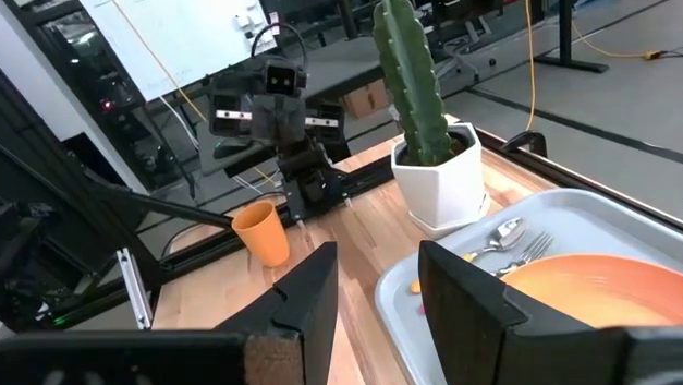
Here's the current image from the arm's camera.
- Which has more distance from the camera: the plate near 604,292 or the surface at 660,67? Format: JSON
- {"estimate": "surface at 660,67"}
- How far is the surface at 109,49 from me, looking through this camera? (in cm) Format: JSON
- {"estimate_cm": 298}
- Compute the norm of the vector from the surface at 576,311 to the plate near 604,292. (in cm) Format: JSON
- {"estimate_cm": 4}
- Based on this photo, what's the distance between the surface at 205,269 and the surface at 214,202? (in cm) Format: JSON
- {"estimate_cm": 245}
- Work out how far the surface at 651,60 is from the camera's viewpoint. (in cm) Format: JSON
- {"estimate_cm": 263}
